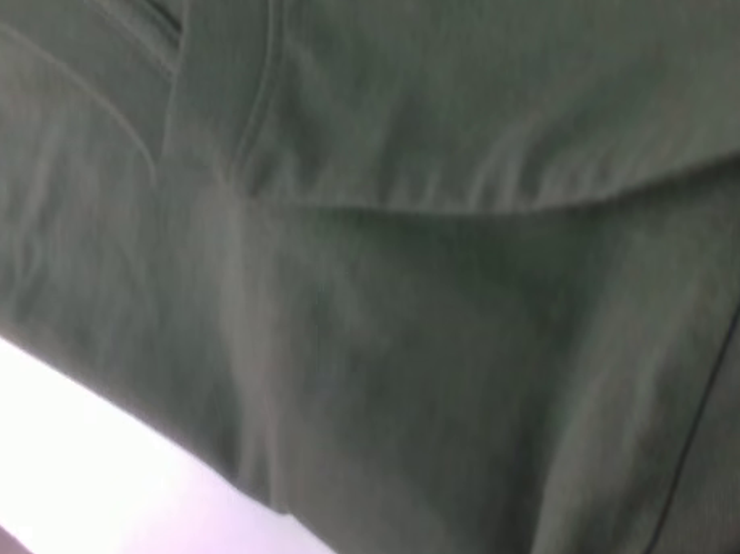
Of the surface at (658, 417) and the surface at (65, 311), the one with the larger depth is the surface at (65, 311).
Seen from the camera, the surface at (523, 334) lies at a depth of 0.214 metres.
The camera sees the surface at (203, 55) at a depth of 0.248 metres.
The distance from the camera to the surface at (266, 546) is 0.261 metres.
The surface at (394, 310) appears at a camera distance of 0.229 metres.
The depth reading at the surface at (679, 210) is 0.194 metres.
